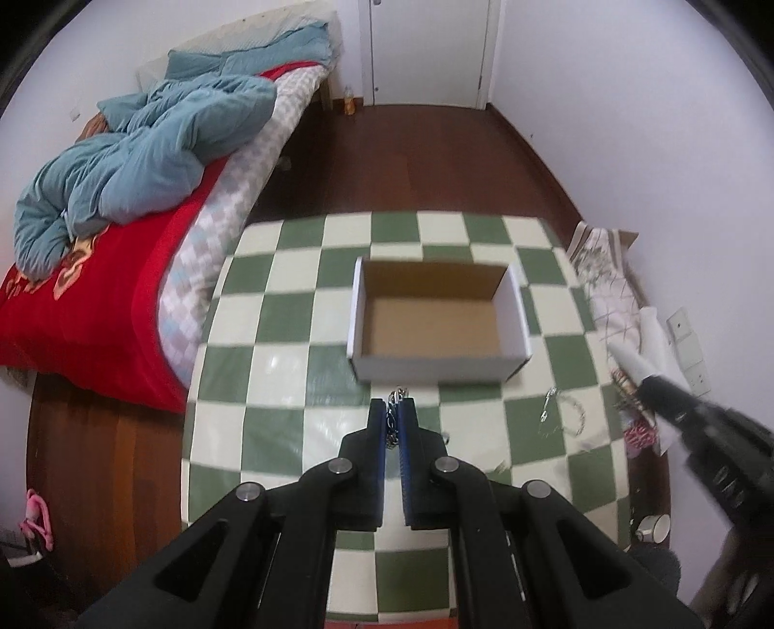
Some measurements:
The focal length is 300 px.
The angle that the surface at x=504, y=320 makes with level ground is 88 degrees.
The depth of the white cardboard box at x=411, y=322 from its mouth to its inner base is 7.0 cm.
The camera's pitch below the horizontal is 59 degrees.
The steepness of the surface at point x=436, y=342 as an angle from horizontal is 0 degrees.
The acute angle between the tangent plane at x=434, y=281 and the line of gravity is 3 degrees.
